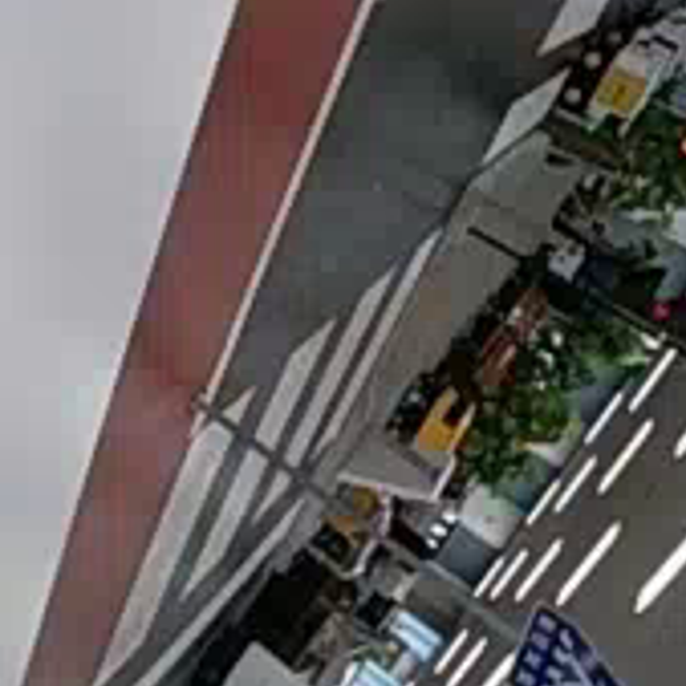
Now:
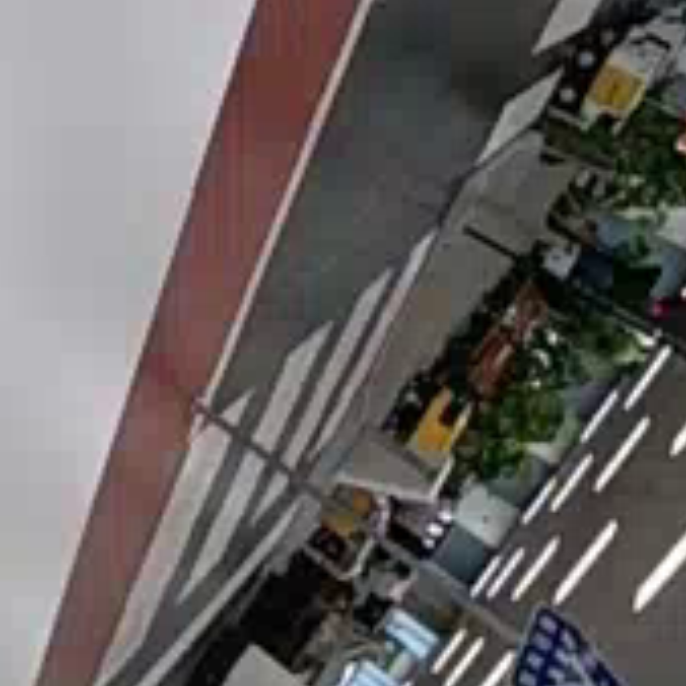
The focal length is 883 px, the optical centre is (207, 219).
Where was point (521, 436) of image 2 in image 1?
[525, 437]
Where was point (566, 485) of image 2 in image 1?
[569, 486]
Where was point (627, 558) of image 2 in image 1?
[628, 560]
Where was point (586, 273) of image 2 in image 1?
[591, 275]
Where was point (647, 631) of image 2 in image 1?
[648, 634]
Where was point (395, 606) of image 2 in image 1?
[398, 606]
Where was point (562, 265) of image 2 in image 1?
[567, 267]
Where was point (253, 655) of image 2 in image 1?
[255, 654]
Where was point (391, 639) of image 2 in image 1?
[394, 639]
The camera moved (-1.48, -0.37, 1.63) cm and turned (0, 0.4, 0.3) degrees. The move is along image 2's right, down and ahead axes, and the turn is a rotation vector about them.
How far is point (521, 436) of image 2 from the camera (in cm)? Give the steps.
Same point in image 1: (525, 437)
Lens distortion: small
With the camera's turn undone = (525, 437) rotated by (0, -0.4, -0.3) degrees = (519, 435)
Parallax in x = 519 - 521 = -2 px, too small to triangulate
Depth ≈ 939.6 cm
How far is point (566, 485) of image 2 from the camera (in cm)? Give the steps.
Same point in image 1: (569, 486)
Lens distortion: small
With the camera's turn undone = (569, 486) rotated by (0, -0.4, -0.3) degrees = (563, 483)
Parallax in x = 563 - 566 = -3 px, too small to triangulate
Depth ≈ 936.8 cm
